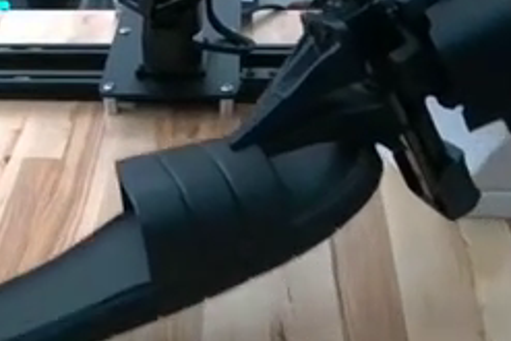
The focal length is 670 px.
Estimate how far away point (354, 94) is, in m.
0.315
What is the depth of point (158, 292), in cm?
31.9
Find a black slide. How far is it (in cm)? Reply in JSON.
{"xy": [228, 209], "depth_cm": 31.0}
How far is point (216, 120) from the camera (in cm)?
61.3
